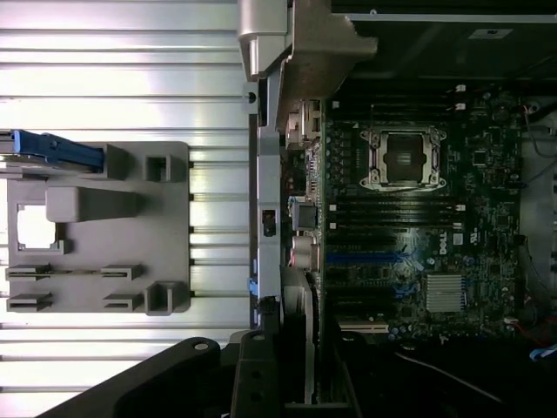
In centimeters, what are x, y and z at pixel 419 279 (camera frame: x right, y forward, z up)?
(16.8, 40.3, -7.8)

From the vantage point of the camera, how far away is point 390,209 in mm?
398

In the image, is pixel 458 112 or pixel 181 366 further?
pixel 458 112

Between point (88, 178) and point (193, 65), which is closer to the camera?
point (88, 178)

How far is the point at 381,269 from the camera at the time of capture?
402 mm

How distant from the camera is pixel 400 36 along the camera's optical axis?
0.920ft

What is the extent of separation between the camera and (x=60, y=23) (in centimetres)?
40.9

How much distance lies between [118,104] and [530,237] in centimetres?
52.8

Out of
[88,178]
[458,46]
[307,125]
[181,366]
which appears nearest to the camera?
[181,366]

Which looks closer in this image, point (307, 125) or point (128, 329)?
point (307, 125)

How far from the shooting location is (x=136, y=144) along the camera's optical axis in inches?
16.07

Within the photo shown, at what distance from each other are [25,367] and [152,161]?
311mm

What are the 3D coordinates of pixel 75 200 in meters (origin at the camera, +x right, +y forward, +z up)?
(-0.161, 0.271, 0.010)

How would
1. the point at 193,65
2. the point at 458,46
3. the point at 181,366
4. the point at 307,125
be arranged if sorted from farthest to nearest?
1. the point at 193,65
2. the point at 458,46
3. the point at 307,125
4. the point at 181,366

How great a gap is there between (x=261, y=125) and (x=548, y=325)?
1.366ft

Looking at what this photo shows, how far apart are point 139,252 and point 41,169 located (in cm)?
14.3

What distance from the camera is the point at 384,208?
0.398m

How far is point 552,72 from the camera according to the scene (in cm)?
37.0

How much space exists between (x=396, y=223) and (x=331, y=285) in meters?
0.105

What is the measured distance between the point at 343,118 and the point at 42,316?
43.9 centimetres

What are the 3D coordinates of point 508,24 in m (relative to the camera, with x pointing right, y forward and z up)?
(0.178, 0.261, 0.145)

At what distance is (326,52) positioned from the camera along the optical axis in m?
0.103

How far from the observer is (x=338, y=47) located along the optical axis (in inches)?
4.02
